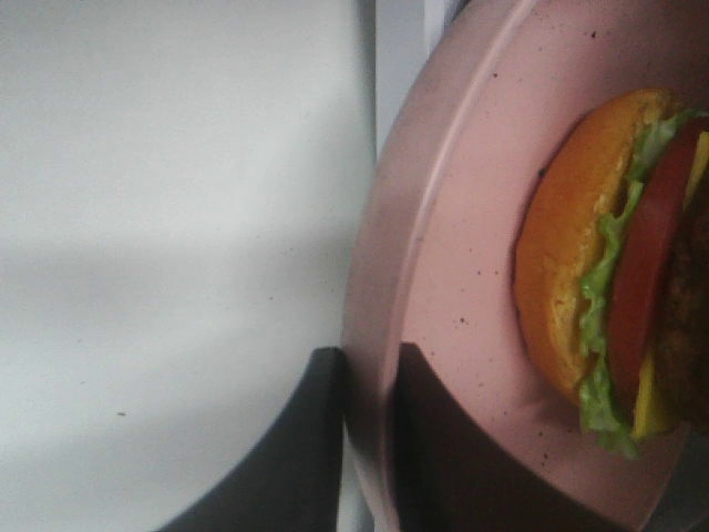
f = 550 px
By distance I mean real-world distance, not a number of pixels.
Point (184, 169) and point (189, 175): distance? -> ~0.3 cm.
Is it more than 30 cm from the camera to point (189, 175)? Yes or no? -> No.
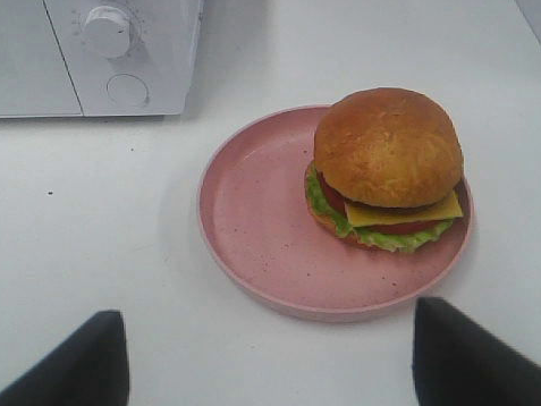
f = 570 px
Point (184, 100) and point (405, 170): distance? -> ~22.2 cm.
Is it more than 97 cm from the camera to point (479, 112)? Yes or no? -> No.
